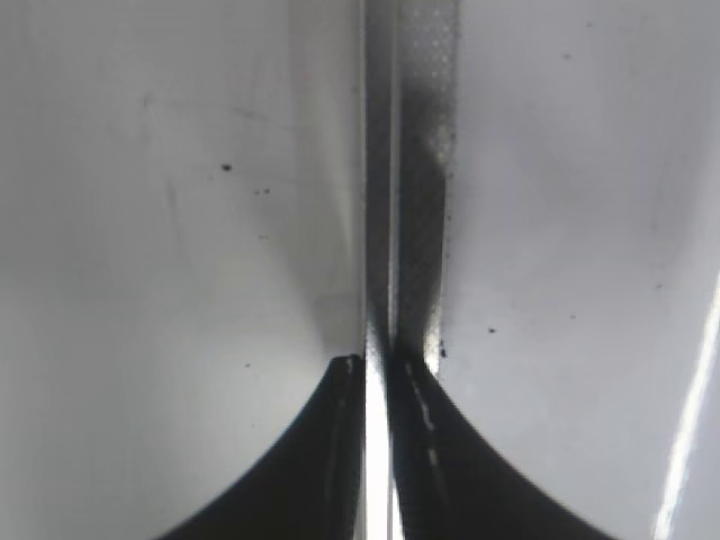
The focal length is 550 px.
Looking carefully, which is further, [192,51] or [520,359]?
[520,359]

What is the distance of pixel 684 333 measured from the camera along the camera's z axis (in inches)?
4.98

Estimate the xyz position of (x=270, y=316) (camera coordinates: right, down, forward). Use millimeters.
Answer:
(-20, 14, 122)

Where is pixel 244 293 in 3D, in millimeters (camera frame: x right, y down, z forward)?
(-25, 9, 120)

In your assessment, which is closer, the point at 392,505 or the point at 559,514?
the point at 559,514

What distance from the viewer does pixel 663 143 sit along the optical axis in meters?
0.111

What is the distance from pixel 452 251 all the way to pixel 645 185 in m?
0.041

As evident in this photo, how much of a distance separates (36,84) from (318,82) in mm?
52

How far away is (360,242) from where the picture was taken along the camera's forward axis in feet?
0.382

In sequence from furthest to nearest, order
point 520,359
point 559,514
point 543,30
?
point 520,359, point 543,30, point 559,514

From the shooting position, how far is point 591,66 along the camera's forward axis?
4.12 inches

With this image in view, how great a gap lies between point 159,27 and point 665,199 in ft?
0.342

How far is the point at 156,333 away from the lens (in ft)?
0.405

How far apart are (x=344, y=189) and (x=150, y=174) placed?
0.127 ft

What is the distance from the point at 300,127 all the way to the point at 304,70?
11 mm

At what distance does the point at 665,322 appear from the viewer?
0.412ft

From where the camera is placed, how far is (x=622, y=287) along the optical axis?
12.2 cm

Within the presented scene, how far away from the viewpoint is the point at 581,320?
4.90 inches

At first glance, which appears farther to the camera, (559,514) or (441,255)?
(441,255)

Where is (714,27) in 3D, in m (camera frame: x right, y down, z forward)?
(0.065, -0.041, 0.102)

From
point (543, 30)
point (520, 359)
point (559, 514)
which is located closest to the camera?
point (559, 514)

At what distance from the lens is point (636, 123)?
109 millimetres

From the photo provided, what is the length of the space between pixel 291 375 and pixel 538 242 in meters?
0.063
